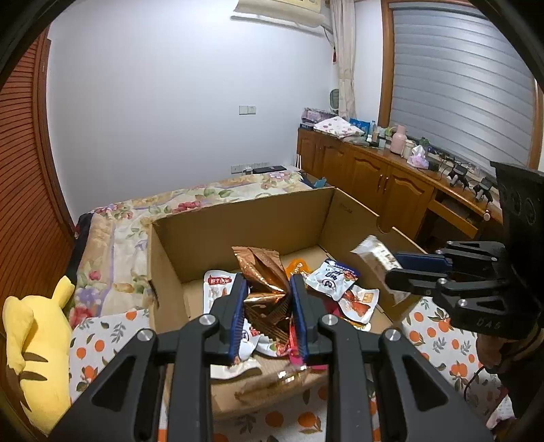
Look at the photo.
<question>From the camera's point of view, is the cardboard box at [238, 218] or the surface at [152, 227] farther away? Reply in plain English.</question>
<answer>Of the surface at [152, 227] and the cardboard box at [238, 218], the more distant from the viewpoint is the cardboard box at [238, 218].</answer>
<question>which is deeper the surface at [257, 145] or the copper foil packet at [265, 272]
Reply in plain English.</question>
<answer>Comparing the copper foil packet at [265, 272] and the surface at [257, 145], the more distant object is the surface at [257, 145].</answer>
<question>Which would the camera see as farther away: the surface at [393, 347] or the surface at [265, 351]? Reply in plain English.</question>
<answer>Of the surface at [393, 347] and the surface at [265, 351], the one sitting further away is the surface at [265, 351].</answer>
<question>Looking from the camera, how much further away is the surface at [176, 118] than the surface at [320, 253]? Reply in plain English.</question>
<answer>The depth of the surface at [176, 118] minus the depth of the surface at [320, 253] comes out to 1123 millimeters.</answer>
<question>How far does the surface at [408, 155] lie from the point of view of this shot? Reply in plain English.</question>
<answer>The distance from the camera to the surface at [408, 155] is 1255 millimeters.</answer>
